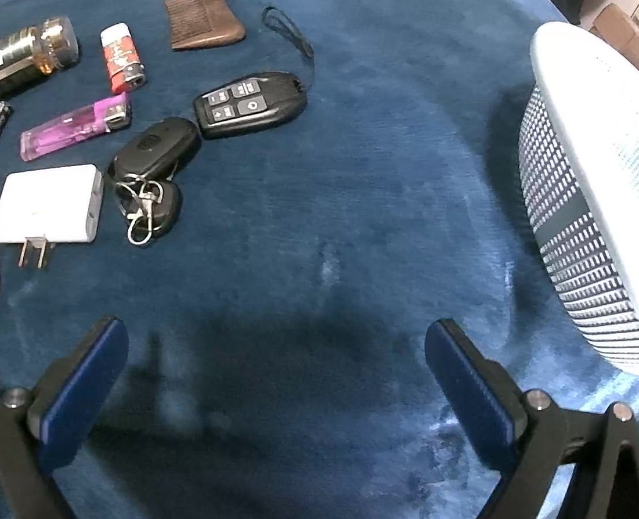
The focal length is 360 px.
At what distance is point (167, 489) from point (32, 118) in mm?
246

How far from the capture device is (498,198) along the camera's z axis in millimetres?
197

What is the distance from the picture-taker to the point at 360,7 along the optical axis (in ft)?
0.821

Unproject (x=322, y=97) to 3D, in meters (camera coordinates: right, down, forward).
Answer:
(0.004, -0.099, 0.204)

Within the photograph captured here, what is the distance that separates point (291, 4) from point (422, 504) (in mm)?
350

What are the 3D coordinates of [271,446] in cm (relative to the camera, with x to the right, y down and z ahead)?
(-1.8, 8.2, 14.0)

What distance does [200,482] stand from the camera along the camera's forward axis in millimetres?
130

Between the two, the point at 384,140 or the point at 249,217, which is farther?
the point at 384,140

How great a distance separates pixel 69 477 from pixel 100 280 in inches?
4.11

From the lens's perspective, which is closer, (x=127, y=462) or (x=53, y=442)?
(x=53, y=442)

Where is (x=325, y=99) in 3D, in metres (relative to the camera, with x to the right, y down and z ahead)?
(0.005, -0.097, 0.204)

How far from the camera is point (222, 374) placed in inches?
5.79

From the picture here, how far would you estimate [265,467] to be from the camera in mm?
137

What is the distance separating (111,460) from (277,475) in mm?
77

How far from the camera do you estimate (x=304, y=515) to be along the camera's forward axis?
0.434 feet

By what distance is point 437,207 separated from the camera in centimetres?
18.8

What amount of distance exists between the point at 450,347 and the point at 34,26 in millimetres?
321

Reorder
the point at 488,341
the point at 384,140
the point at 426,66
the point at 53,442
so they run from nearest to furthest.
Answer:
the point at 53,442 → the point at 488,341 → the point at 384,140 → the point at 426,66

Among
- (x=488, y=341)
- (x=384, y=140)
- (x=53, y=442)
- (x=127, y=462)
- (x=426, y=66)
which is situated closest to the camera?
(x=53, y=442)

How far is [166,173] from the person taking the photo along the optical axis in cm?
17.1

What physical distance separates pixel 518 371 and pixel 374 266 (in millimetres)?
102

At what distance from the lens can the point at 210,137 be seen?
184mm
